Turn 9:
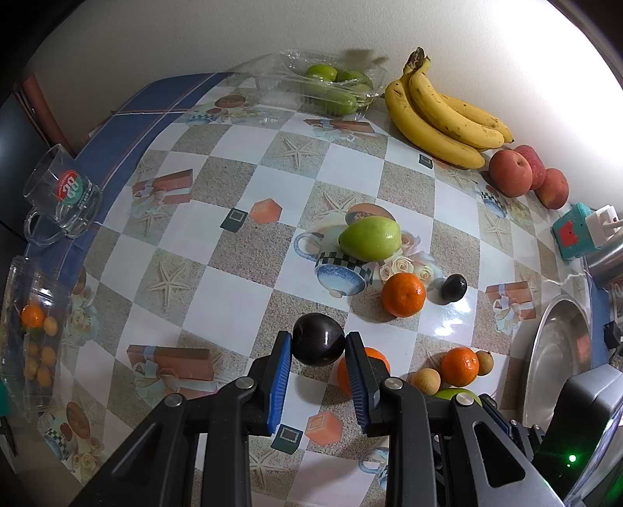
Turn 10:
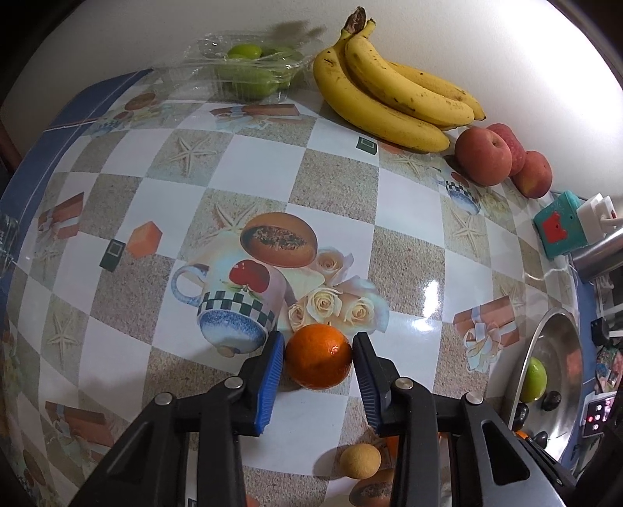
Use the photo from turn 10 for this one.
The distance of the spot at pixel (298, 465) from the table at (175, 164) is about 251 mm.
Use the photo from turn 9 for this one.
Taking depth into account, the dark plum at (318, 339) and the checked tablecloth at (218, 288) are 124 mm apart.
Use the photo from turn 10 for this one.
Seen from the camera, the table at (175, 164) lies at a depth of 166 mm.
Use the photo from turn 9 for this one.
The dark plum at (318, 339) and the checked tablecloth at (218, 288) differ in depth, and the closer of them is the dark plum.
